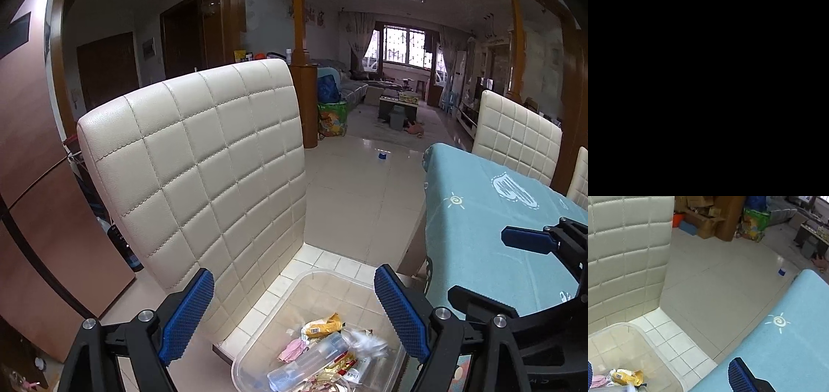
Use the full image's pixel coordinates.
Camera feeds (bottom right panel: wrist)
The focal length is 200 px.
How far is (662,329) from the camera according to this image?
1.946 ft

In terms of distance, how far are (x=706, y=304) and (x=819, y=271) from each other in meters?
2.09

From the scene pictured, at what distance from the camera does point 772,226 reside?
129.62 inches

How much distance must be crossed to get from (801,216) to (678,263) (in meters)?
3.54

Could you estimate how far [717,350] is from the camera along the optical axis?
1144mm

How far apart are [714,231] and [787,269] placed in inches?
38.07

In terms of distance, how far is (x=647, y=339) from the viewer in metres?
0.36

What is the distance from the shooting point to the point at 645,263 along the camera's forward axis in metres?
0.47

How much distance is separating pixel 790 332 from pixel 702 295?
1170mm

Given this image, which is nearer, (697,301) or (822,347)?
(822,347)

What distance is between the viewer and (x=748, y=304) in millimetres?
1530

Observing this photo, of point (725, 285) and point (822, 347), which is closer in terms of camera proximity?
point (822, 347)

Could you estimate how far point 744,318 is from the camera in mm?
1407

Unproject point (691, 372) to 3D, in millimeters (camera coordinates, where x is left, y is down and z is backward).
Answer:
(39, 216, -514)

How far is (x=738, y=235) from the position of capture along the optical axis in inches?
95.01

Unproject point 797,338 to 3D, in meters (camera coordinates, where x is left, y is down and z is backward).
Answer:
(-0.145, 0.065, -0.285)

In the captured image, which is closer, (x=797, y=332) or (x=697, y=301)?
(x=797, y=332)

